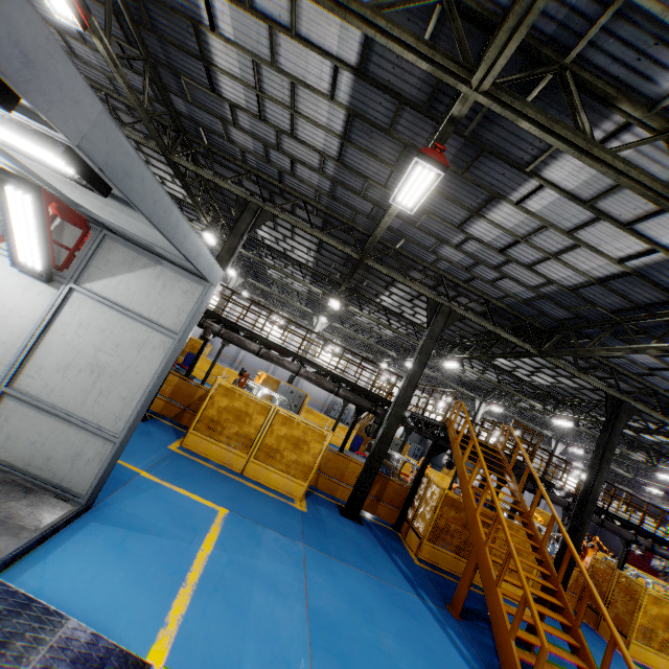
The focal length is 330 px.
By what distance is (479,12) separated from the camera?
15.1ft

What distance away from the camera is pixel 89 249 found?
18.3ft

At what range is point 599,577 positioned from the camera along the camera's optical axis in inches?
504

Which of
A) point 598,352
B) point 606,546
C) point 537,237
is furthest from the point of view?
point 606,546

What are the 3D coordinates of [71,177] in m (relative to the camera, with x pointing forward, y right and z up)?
(2.87, -2.25, 1.35)

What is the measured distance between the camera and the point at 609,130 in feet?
17.6

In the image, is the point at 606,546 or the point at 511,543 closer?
the point at 511,543

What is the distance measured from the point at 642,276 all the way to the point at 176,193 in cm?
2042

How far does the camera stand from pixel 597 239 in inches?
299

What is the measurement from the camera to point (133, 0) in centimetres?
743

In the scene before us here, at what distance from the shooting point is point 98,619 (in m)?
3.85

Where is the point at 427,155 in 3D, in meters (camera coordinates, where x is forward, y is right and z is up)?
(5.71, 1.58, 3.06)

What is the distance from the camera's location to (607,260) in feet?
26.1

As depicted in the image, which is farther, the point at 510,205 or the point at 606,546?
the point at 606,546

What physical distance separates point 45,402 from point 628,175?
9.34m

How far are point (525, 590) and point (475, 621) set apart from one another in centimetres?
253

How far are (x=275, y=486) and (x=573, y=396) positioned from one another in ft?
59.1

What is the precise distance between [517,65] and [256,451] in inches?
420

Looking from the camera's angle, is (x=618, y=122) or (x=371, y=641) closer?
(x=618, y=122)

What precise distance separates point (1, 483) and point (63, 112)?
551 centimetres

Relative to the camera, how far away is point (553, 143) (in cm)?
475

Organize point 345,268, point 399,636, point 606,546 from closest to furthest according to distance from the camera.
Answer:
point 399,636 → point 345,268 → point 606,546

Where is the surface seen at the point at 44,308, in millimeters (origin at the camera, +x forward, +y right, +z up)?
(5445, -4722, 417)
